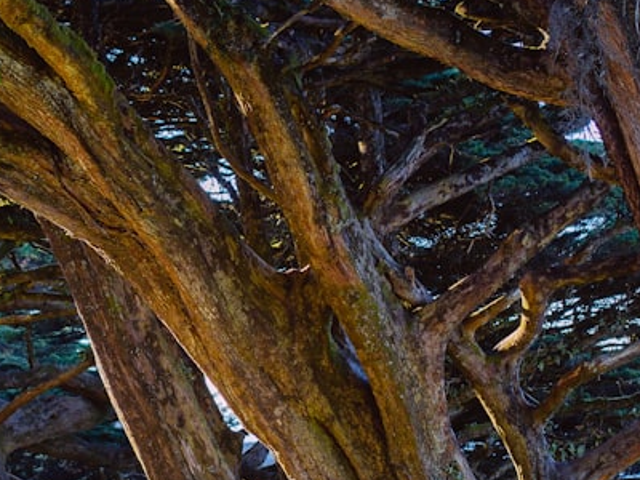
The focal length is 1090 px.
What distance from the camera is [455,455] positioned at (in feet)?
26.9

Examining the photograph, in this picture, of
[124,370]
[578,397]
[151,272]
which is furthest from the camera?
[578,397]

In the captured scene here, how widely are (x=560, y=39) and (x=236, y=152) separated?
416 centimetres

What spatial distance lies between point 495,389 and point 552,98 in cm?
439

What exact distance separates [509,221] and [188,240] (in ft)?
19.3

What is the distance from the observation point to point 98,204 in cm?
733

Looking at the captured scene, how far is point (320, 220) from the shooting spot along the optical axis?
7.69 m

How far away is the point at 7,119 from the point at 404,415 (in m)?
3.51

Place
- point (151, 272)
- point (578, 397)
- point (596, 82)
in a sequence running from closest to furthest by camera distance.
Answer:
point (596, 82) → point (151, 272) → point (578, 397)

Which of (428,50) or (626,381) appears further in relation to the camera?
(626,381)

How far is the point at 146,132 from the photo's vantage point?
7.37 meters

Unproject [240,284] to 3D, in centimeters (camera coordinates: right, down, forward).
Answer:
(-56, 31, 764)

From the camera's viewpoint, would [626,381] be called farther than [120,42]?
Yes

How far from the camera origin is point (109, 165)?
707 centimetres

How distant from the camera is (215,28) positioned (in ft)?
24.8

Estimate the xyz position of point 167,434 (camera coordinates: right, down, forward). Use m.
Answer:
(-1.38, 1.76, 9.70)

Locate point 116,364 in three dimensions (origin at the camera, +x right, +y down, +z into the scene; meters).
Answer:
(-1.83, 1.12, 9.62)

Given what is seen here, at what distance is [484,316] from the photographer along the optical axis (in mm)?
9320

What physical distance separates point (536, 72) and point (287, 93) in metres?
2.22

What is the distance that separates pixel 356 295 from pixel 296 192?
83 centimetres

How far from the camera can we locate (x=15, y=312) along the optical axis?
13.4 metres

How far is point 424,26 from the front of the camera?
20.7ft

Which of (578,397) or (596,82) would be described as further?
(578,397)
